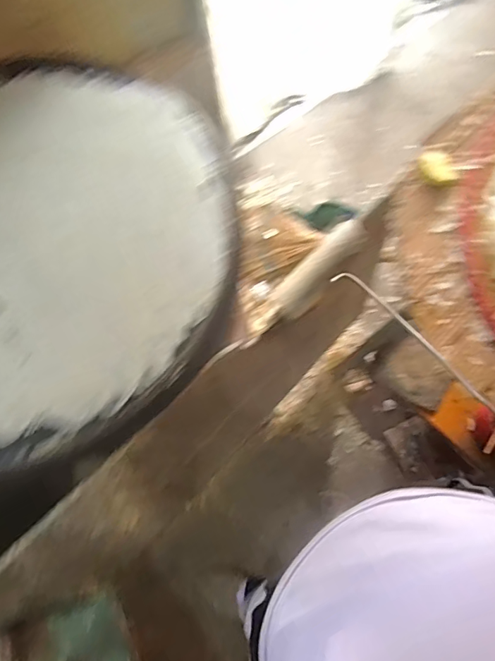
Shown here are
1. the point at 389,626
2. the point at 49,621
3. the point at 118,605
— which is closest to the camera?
the point at 389,626

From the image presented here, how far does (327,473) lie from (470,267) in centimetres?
74.9

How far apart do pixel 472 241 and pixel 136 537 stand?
79.7 centimetres

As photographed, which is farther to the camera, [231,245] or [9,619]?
[9,619]

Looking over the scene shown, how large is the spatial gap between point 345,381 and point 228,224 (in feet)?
2.50

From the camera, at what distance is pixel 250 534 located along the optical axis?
3.940 feet

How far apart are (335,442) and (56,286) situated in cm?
88.9

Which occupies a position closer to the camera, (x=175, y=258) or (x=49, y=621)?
(x=175, y=258)

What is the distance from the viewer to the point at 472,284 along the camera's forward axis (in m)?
0.65

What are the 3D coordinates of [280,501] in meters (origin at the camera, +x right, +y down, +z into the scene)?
(0.090, 0.454, 1.213)

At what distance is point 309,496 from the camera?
1210 mm

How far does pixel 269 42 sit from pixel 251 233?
752 mm

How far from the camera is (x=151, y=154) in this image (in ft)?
2.18

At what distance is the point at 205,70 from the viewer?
1.09 m

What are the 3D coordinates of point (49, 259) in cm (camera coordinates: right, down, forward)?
(-25.6, -9.2, 59.7)

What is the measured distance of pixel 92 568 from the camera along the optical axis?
86.6 centimetres

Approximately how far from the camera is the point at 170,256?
62.1 centimetres

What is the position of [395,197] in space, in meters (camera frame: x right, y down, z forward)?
(0.228, -0.204, 0.702)

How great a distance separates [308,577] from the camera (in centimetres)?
38.8

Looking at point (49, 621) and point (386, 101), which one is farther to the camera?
point (386, 101)

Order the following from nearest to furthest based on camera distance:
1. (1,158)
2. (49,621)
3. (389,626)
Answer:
(389,626), (1,158), (49,621)

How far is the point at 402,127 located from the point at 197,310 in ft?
4.26

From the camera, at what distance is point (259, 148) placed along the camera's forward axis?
1.52 metres
